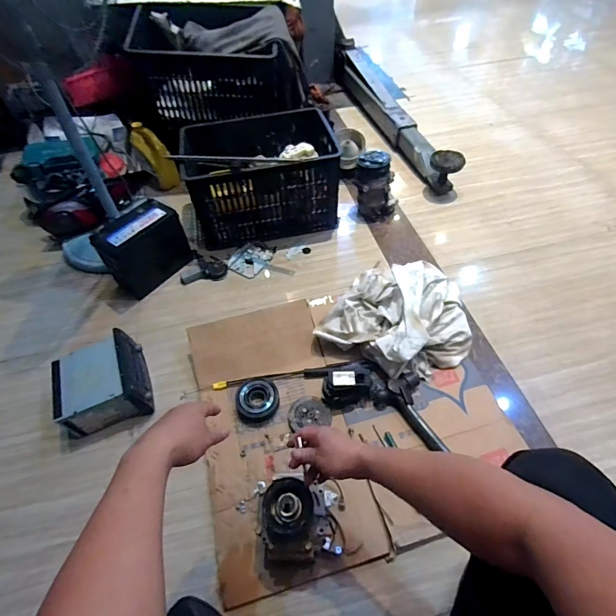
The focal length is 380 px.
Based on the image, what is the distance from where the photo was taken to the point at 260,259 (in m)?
1.288

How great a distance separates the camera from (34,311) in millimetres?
1237

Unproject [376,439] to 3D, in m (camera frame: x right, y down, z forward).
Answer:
(0.159, 0.304, 0.875)

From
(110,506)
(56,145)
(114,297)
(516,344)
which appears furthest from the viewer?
(56,145)

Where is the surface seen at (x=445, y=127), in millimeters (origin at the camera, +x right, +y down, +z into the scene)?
(700, -921, 1941)

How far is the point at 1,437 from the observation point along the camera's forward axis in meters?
1.015

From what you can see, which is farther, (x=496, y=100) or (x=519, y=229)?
(x=496, y=100)

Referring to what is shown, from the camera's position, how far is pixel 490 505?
362mm

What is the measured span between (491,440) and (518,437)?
0.069 meters

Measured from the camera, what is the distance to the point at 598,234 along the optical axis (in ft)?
4.314

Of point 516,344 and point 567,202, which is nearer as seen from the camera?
point 516,344

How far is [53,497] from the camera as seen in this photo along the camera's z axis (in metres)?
0.822

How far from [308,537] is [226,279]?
80.3 cm

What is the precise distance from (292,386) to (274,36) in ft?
3.963

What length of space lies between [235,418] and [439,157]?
3.729 ft

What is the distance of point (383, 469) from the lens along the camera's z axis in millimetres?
488

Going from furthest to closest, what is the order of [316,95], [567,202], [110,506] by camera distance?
1. [316,95]
2. [567,202]
3. [110,506]

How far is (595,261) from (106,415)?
5.091 feet

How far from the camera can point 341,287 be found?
1.204m

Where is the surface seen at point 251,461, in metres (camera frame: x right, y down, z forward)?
(-0.128, 0.345, 0.856)

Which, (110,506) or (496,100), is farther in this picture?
(496,100)

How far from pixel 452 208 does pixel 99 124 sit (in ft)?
5.234

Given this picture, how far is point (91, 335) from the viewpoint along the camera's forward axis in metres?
1.152
